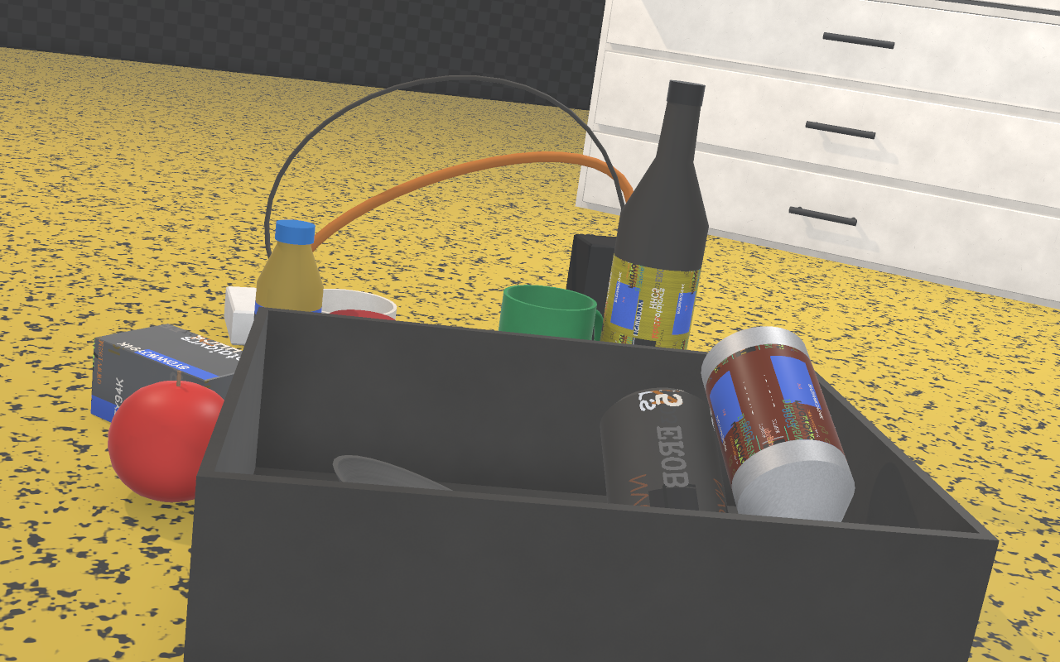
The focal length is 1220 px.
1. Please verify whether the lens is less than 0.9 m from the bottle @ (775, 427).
Yes
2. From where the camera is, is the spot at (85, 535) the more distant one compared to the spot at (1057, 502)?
No
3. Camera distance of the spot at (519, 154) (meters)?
1.278 m
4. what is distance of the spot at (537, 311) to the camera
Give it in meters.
1.020 m
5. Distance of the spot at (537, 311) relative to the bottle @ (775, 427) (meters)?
0.369 m
